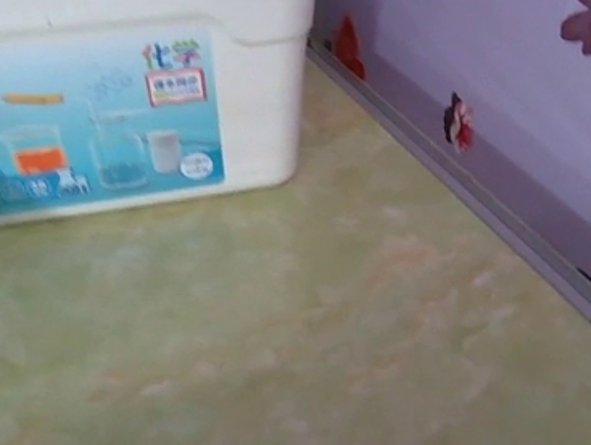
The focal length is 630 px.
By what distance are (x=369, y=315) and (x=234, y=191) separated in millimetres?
122

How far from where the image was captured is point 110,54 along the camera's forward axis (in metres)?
0.31

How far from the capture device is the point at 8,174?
1.125 ft

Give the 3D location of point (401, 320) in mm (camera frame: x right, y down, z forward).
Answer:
(54, 50, 317)

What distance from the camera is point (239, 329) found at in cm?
31.5

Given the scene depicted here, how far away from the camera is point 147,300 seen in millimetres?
331

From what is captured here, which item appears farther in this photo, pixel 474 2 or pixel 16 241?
pixel 474 2

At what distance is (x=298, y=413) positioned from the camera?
277mm

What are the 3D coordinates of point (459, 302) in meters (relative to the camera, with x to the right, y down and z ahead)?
(0.087, 0.042, 0.326)

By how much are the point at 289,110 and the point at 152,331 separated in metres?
0.14

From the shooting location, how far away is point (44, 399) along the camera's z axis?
0.942 ft

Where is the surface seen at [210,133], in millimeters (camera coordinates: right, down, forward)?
(-47, -49, 353)

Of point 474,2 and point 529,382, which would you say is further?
point 474,2

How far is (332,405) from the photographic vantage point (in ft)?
0.92

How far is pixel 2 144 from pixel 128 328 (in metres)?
0.12

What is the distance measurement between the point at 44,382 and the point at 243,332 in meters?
0.10

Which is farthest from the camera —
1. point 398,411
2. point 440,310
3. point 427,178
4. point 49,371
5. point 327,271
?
point 427,178

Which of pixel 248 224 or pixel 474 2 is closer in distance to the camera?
pixel 248 224

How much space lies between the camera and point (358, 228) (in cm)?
37.1

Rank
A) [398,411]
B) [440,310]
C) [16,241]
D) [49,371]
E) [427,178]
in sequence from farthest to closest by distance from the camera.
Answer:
1. [427,178]
2. [16,241]
3. [440,310]
4. [49,371]
5. [398,411]

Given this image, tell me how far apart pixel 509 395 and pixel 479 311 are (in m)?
0.05

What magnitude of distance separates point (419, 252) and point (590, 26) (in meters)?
0.16

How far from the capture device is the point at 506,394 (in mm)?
282
